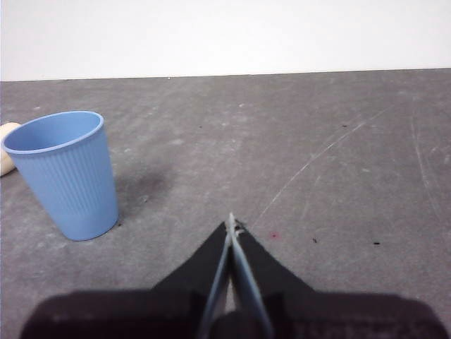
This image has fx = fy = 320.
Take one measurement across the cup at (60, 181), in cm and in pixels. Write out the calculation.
Real span: about 11.7 cm
Endpoints: (49, 115), (70, 239)
Span in pixels = sqrt((70 - 49)^2 + (239 - 115)^2) = 126 px
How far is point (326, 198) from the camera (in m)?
0.338
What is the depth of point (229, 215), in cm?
32.5
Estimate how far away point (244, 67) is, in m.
0.714
